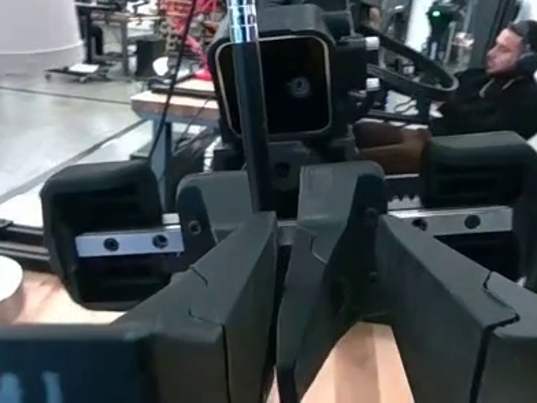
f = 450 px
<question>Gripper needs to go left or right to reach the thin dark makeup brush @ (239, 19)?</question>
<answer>left</answer>
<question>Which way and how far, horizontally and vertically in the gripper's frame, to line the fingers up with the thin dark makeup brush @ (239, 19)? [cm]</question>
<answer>2.5 centimeters left, then 5.0 centimeters up</answer>
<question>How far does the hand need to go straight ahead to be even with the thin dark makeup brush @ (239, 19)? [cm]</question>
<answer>about 3.2 centimeters</answer>
